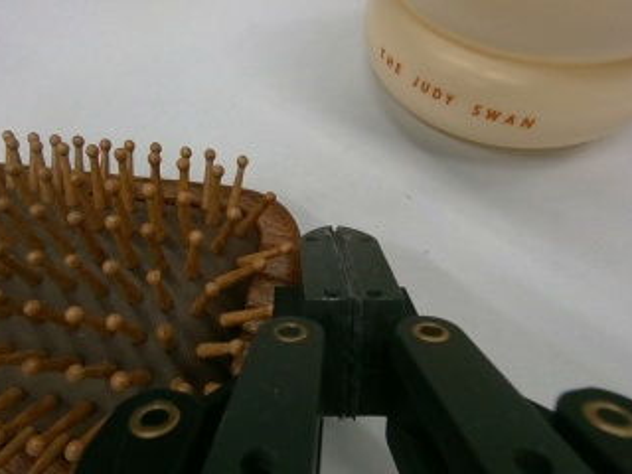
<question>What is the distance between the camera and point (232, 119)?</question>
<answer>approx. 15.7 cm</answer>
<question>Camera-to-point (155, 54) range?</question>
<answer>approx. 17.7 cm</answer>
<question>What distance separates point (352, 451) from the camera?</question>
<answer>approx. 10.1 cm</answer>
